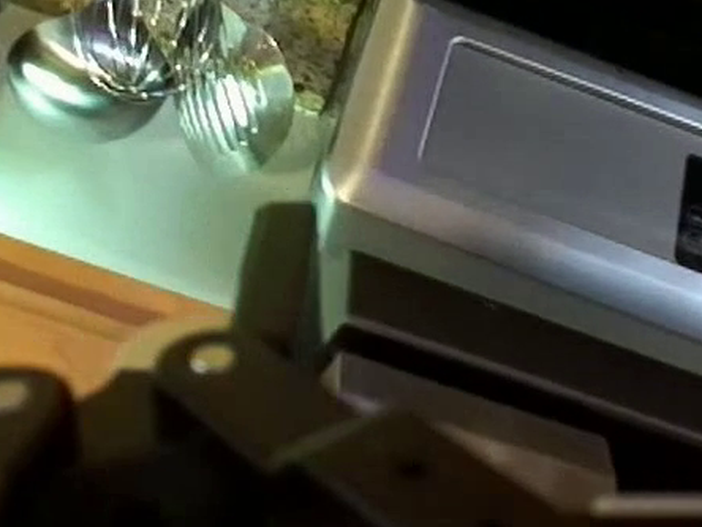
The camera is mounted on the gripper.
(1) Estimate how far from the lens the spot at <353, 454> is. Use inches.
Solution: 3.8 in.
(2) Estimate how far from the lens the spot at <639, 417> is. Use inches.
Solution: 12.5 in.
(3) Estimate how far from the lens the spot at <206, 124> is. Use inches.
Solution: 26.8 in.
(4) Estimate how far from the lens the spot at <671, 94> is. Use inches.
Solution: 29.9 in.
